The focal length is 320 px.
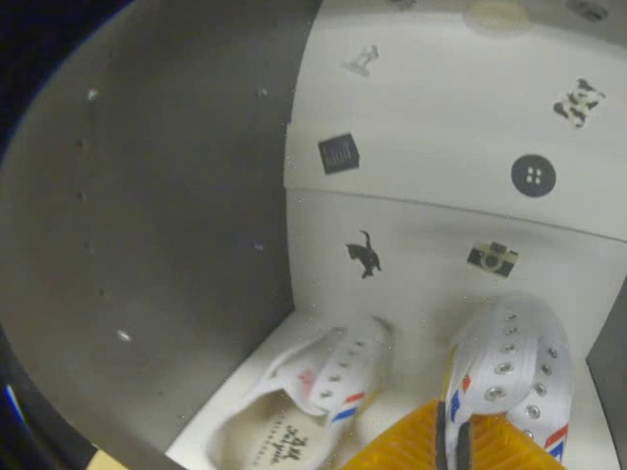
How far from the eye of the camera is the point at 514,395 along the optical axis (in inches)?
4.02

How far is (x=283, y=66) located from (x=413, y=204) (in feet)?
0.642

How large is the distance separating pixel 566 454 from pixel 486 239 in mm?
219

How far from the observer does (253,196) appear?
28.2 centimetres

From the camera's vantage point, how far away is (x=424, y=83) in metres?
0.233

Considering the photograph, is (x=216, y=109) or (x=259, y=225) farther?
(x=259, y=225)

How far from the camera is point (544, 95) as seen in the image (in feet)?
0.613

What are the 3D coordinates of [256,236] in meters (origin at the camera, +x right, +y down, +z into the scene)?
(-0.053, 0.000, 0.294)

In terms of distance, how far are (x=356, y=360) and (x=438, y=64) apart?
0.281m

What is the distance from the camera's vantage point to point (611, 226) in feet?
0.585

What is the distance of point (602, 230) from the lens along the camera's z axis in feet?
0.601

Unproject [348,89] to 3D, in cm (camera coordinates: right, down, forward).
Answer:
(1.7, -15.1, 26.6)

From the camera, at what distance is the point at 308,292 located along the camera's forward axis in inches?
13.60

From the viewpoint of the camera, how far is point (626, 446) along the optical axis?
0.093 metres

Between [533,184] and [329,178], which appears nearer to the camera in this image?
[533,184]

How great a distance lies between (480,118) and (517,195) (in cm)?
7.9

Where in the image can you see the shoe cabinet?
(152, 243)

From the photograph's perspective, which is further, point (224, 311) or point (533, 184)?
point (224, 311)
